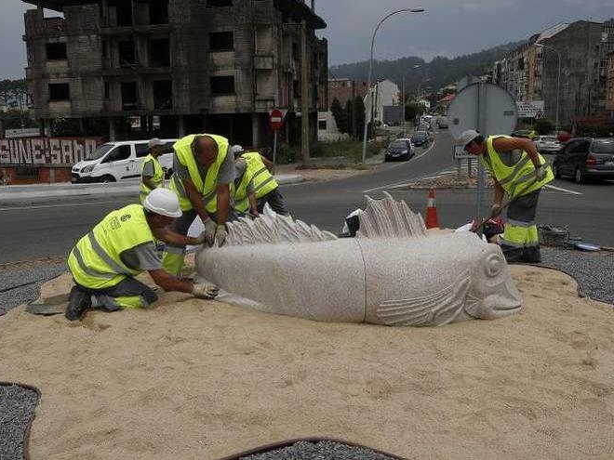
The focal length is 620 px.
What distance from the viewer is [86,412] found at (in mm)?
3653

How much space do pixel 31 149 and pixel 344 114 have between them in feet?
122

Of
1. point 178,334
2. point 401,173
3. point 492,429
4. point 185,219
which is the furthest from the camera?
point 401,173

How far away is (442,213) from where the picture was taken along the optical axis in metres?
13.3

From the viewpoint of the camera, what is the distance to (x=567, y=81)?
68.3 meters

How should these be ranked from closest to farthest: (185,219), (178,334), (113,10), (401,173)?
(178,334)
(185,219)
(401,173)
(113,10)

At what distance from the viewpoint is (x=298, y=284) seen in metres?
4.94

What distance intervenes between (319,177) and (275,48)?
11297mm

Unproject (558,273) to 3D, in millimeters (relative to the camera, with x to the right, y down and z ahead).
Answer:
(2676, 465, 6555)

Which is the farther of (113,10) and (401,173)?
(113,10)

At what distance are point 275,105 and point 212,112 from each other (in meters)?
3.59

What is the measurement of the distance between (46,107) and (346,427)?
37.1 meters

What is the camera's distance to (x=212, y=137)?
6.02 meters

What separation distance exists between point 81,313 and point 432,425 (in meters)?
3.20

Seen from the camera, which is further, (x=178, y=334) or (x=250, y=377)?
(x=178, y=334)

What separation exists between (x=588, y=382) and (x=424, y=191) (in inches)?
563

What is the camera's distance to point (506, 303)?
16.7 ft

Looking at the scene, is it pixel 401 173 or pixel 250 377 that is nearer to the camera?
pixel 250 377

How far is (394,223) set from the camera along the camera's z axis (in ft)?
16.8

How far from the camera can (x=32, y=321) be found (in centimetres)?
523

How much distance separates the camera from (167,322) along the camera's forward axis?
4.87 metres

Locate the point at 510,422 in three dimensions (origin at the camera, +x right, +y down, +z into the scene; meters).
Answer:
(1.13, 1.07, 3.44)

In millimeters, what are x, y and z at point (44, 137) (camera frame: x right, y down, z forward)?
(-15334, -5432, 36859)
